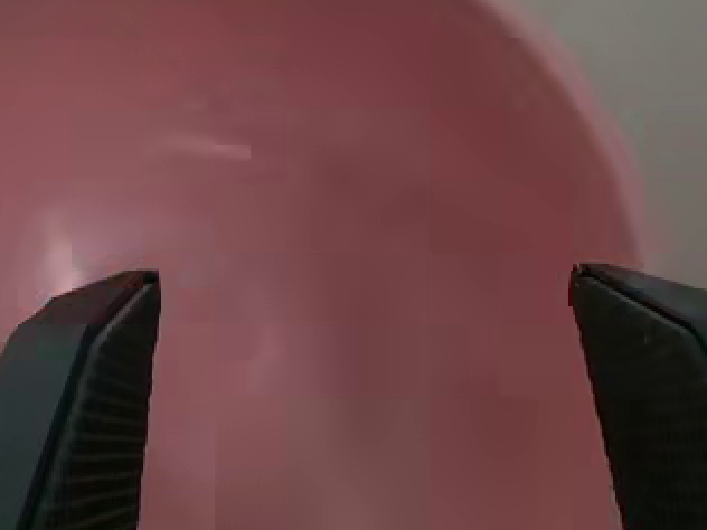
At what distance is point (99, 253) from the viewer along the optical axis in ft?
0.571

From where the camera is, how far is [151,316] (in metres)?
0.093

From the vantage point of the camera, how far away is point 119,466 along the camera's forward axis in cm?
7.8

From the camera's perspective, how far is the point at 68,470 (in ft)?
0.211

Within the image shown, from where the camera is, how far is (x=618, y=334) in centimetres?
9.3

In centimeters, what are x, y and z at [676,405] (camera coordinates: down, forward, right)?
(1.2, 7.9, 2.8)

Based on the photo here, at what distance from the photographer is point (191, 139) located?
0.562 feet

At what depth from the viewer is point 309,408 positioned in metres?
0.143

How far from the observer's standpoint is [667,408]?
3.19 inches

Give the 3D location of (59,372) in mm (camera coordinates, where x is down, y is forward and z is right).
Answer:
(9, 70, -24)

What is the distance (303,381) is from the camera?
0.147 m
